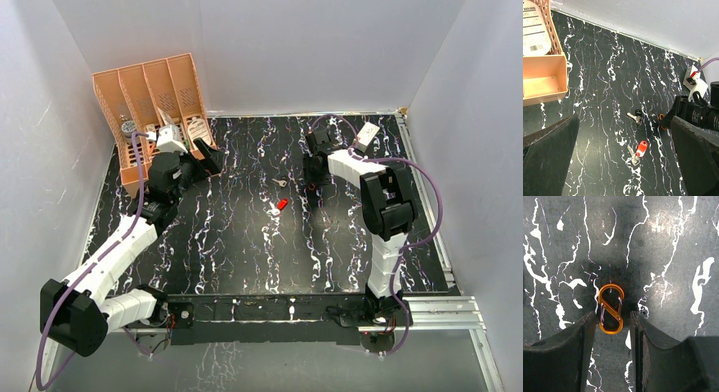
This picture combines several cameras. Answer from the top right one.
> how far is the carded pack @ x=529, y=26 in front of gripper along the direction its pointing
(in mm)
272 mm
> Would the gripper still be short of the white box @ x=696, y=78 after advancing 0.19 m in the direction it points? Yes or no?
yes
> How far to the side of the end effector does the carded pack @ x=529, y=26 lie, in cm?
22.0 cm to the left
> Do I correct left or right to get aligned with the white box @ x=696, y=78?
right
